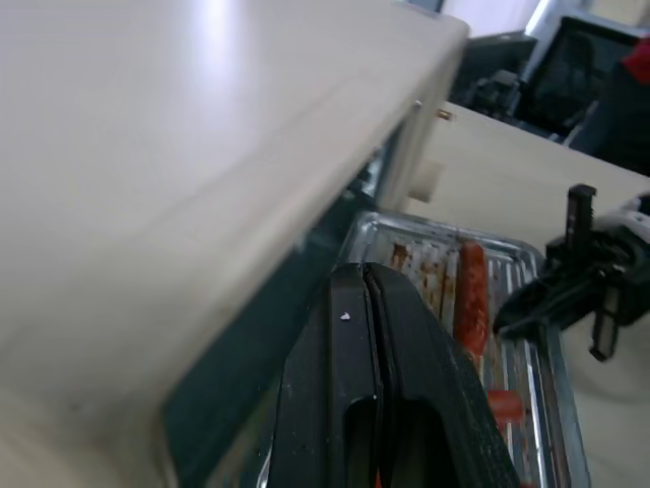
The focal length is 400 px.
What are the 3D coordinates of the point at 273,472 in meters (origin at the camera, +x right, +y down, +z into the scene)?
(-0.007, 0.030, 0.052)

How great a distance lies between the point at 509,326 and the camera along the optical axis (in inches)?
9.74

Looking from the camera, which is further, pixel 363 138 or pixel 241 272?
pixel 363 138

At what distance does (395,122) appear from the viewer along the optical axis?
0.463ft

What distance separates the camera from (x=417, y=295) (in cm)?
7.7

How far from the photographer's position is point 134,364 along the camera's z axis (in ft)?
0.198

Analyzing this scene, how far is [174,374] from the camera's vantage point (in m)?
0.064

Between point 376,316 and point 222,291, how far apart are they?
28 mm

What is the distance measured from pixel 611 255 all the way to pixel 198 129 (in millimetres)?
237

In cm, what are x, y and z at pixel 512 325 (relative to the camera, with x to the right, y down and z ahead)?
(11.7, 5.0, 24.7)

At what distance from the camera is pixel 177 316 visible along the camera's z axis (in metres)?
0.066

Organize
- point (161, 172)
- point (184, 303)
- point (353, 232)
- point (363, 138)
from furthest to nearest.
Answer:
point (353, 232) → point (363, 138) → point (161, 172) → point (184, 303)

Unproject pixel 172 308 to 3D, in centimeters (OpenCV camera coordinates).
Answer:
(-2.6, 1.1, 6.7)

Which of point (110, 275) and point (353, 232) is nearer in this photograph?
point (110, 275)

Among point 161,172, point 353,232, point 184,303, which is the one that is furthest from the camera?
point 353,232

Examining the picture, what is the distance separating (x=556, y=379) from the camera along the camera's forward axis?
0.769 ft

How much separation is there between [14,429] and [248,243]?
0.050 meters

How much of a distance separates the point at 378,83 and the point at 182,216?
10.8 centimetres

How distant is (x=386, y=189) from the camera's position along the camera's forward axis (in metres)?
0.302

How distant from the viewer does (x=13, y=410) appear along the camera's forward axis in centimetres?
6.1

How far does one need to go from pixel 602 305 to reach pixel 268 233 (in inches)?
9.21

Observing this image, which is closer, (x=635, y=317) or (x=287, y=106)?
(x=287, y=106)

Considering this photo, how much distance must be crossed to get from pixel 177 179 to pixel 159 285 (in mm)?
30
